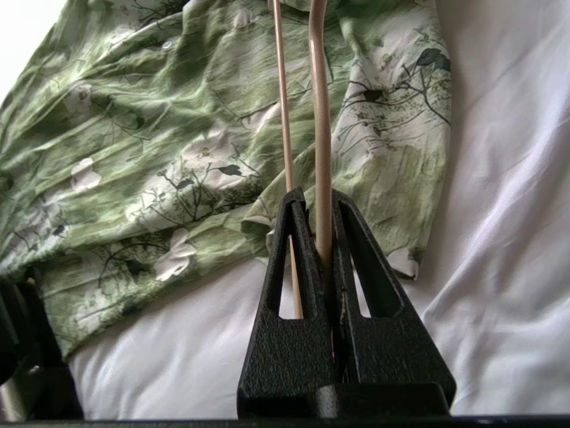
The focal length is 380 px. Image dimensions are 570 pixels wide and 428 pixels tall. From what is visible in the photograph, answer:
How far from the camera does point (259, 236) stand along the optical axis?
11.64 inches

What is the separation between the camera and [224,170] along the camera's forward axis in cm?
33.6

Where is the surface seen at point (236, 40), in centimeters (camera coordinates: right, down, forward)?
(-4.9, -17.1, 38.2)

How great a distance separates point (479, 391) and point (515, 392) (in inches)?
0.74

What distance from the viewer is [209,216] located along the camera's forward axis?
0.327 meters

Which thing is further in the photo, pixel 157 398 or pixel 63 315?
pixel 63 315

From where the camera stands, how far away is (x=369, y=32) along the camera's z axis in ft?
1.065

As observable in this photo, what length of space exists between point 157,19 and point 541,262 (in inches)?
17.81

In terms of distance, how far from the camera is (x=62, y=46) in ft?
1.652

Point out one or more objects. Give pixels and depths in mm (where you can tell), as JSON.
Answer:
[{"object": "hanger", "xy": [320, 119]}, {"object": "shirt", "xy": [174, 131], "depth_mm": 383}]

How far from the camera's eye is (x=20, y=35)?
1.827ft

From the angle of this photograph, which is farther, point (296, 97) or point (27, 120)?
point (27, 120)

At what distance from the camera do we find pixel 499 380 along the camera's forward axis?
22.0 cm

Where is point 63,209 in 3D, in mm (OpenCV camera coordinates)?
(-234, -5, 406)

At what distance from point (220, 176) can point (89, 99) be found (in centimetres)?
20.5

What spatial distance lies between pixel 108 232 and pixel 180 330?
0.375 ft

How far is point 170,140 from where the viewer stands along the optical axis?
381 millimetres

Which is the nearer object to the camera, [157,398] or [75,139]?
[157,398]
